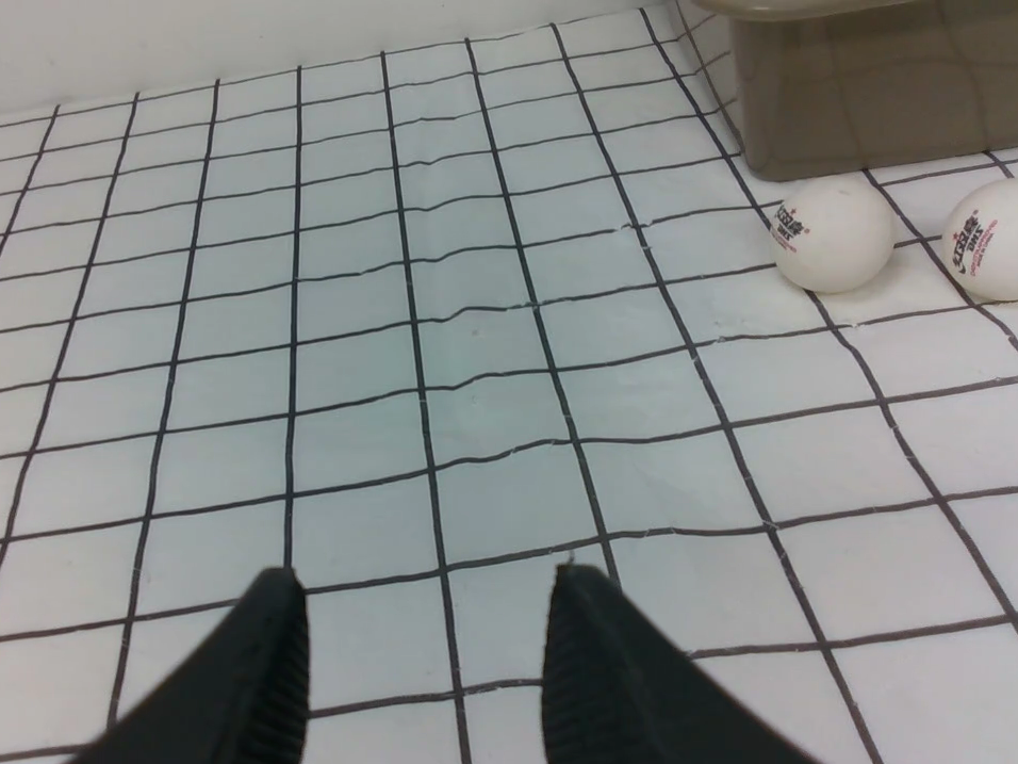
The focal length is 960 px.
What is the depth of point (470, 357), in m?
0.356
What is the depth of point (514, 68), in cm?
51.7
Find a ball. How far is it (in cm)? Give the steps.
Location: (1014, 227)
Edge pixels: (1011, 179), (1011, 299)
Size in pixels = 299 - 179 = 120 px
Physical size: about 3.9 cm
Distance from the camera = focal length * physical size / size in pixels = 960 * 3.9 / 120 = 31.2 cm
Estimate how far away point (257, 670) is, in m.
0.088
